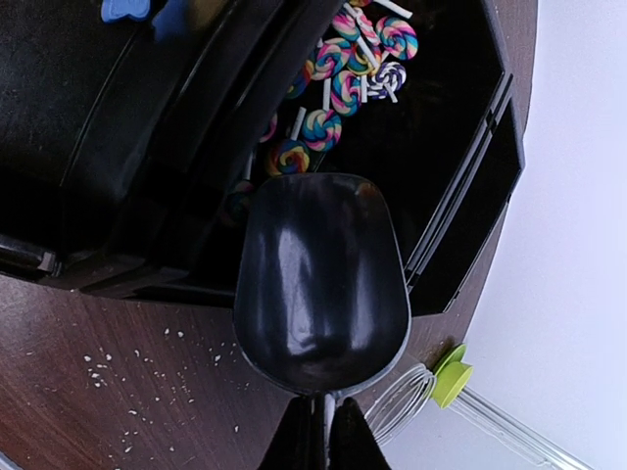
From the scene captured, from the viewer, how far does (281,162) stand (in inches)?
6.28

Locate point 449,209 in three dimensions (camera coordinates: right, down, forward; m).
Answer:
(0.065, -0.012, 0.156)

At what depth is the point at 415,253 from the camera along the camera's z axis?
0.517ft

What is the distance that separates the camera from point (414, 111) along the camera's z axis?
0.546 ft

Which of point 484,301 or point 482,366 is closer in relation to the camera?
point 484,301

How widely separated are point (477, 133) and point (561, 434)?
797 mm

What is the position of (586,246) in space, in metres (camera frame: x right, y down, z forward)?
(0.448, 0.022, 0.430)

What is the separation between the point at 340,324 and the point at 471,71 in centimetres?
14.1

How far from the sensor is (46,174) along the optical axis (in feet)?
0.335

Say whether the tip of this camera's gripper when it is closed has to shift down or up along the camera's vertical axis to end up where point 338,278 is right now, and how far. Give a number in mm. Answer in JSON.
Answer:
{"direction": "up", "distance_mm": 39}

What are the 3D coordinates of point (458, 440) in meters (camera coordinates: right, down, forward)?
(0.334, 0.497, 0.641)

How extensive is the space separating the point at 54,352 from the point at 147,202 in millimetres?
155

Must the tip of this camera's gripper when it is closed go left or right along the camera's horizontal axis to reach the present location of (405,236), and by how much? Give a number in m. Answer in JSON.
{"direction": "right", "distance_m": 0.041}

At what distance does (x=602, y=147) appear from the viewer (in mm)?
369

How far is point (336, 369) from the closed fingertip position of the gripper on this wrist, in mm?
14

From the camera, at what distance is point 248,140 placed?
6.2cm

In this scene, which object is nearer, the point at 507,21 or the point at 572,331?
the point at 507,21

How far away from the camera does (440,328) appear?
50.8 centimetres

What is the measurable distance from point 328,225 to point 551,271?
562 mm

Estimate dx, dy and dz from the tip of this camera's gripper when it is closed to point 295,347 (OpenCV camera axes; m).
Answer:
(-0.009, -0.018, 0.009)

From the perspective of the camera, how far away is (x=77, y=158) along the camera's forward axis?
109mm

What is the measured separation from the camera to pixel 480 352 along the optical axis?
25.93 inches

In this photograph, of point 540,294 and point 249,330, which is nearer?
point 249,330

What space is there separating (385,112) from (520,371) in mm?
681

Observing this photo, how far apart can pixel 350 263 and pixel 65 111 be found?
127 mm

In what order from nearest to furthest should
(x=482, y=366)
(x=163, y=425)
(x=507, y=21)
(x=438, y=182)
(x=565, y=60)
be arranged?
(x=438, y=182)
(x=163, y=425)
(x=507, y=21)
(x=565, y=60)
(x=482, y=366)

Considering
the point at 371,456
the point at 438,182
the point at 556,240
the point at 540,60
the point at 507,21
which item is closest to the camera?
the point at 371,456
